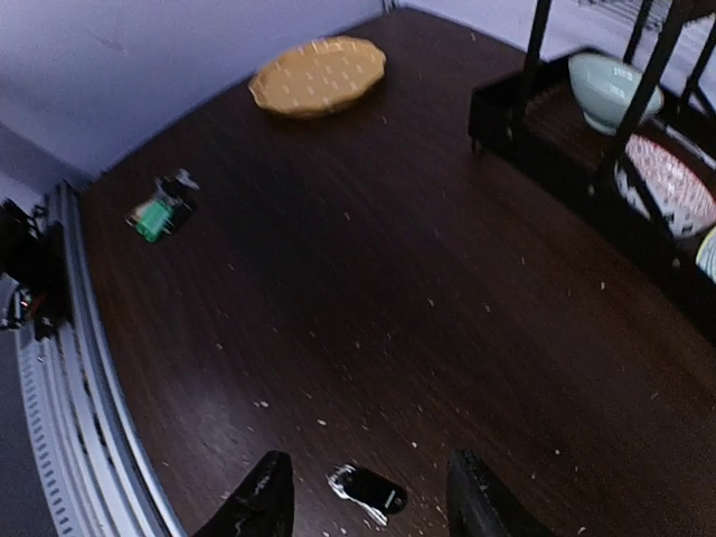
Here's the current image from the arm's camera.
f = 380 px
**Question:** What is the depth value of the bowl at pixel (609, 90) in mm? A rough figure will do. Just the number.
**Answer:** 328

**Question:** Find the distance between the spot at (646, 431) and the camera. Give it in mm. A rough figure will do. Just the number.
**Answer:** 225

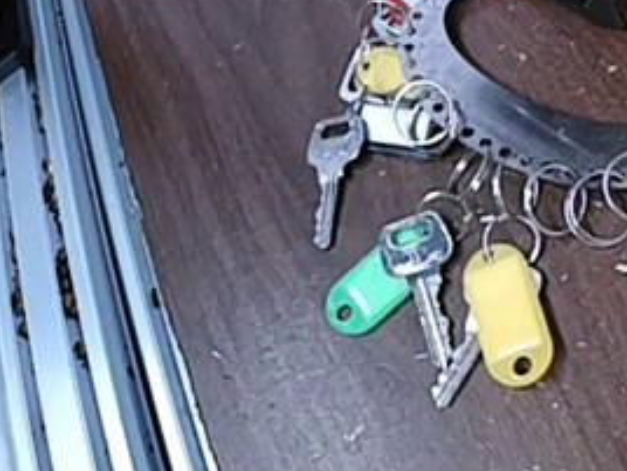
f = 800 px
**Question:** What is the depth value of the spot at (485, 26) in mm? A rough figure will do. Just the number.
**Answer:** 298

**Question:** Find the distance between the spot at (183, 200) and the camera. Give it in mm. A rough figure will do. Just the number.
**Answer:** 330

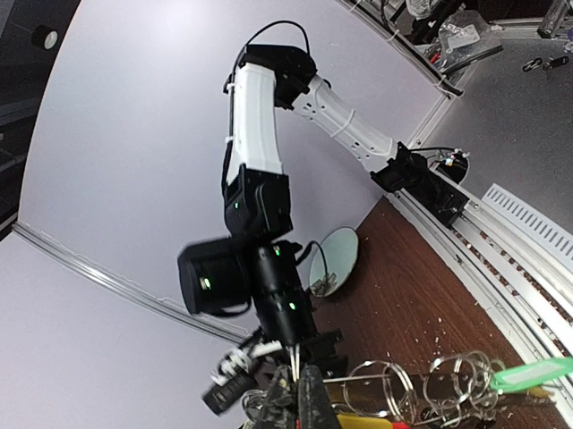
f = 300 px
**Question:** What is the depth value of the spot at (207, 203) in mm? A rough figure will do. Just the number.
**Answer:** 768

**Question:** Find the distance between the spot at (194, 114) and the camera. Give it in mm. A rough figure will do. Just the number.
**Answer:** 654

